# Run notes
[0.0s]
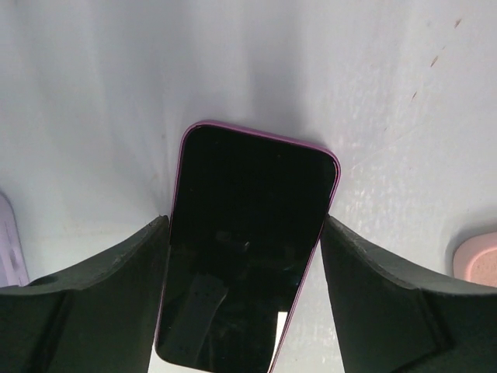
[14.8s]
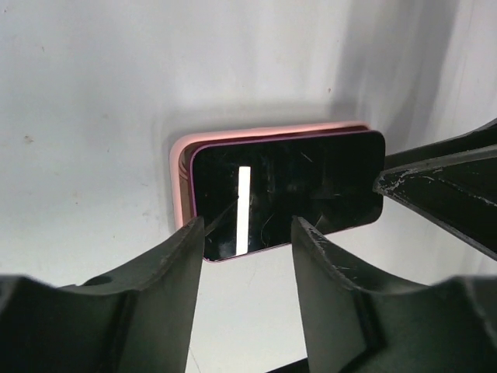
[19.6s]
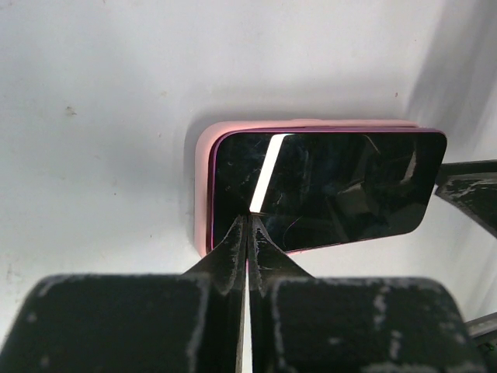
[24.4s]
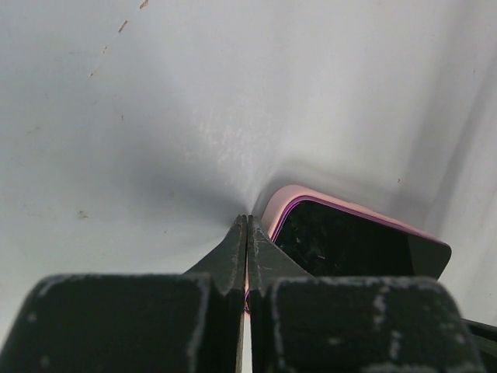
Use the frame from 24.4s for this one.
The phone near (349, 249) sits 164 millimeters from the camera.
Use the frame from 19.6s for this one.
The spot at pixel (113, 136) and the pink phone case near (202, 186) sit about 43 millimeters from each other.
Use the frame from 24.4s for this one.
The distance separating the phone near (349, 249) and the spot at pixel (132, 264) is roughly 110 millimeters.
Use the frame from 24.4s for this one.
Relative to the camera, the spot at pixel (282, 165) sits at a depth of 151 millimeters.
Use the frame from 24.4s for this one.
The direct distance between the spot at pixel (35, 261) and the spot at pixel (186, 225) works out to 59 millimeters.
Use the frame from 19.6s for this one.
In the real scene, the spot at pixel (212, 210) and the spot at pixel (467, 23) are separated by 206 millimeters, point to point.
